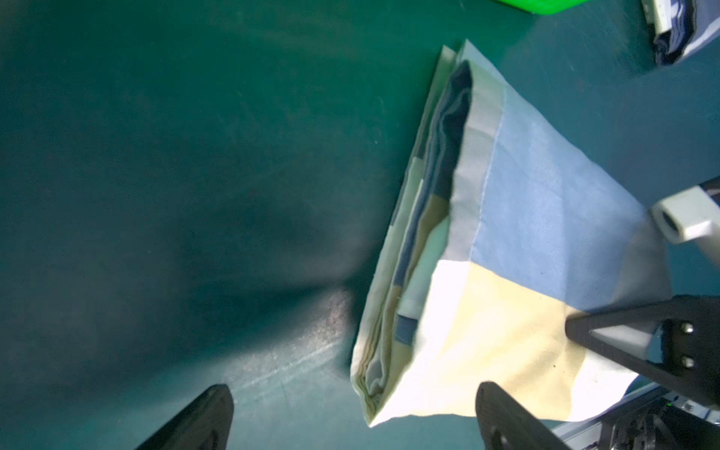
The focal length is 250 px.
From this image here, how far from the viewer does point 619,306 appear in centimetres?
20.2

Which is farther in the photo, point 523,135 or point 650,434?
point 650,434

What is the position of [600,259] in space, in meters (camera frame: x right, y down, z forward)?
(0.192, 0.021, 0.197)

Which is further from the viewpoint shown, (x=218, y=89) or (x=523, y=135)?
(x=523, y=135)

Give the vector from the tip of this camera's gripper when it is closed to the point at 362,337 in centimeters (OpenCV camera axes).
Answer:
(0.3, 0.8, 5.0)

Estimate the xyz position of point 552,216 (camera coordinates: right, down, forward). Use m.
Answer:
(0.133, -0.009, 0.171)

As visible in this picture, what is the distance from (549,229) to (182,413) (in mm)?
213

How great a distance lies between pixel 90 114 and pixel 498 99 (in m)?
0.180

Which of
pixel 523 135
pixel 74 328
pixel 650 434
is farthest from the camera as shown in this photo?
pixel 650 434

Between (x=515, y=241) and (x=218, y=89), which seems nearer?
(x=218, y=89)

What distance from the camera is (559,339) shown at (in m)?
0.193

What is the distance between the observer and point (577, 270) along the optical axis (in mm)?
191

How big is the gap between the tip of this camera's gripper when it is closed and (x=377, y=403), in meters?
0.048

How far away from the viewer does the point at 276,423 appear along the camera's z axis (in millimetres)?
138

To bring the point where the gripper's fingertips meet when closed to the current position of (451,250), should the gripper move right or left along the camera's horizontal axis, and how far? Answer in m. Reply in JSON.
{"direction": "right", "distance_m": 0.045}

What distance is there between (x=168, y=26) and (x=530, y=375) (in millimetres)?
277

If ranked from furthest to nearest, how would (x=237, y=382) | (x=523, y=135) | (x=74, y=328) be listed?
(x=523, y=135), (x=237, y=382), (x=74, y=328)

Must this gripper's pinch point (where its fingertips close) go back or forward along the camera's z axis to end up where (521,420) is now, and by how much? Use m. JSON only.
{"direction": "back", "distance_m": 0.024}

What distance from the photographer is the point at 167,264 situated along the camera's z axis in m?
0.109

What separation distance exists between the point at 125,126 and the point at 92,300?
6.6 centimetres

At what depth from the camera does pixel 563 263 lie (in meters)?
0.184

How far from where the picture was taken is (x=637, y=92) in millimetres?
219

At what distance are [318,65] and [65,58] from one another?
0.092 meters

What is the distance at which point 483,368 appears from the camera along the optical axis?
0.167 metres

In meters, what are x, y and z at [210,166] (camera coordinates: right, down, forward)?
(-0.064, -0.026, 0.110)

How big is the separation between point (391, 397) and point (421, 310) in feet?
0.139

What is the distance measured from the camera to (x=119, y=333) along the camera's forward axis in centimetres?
10.6
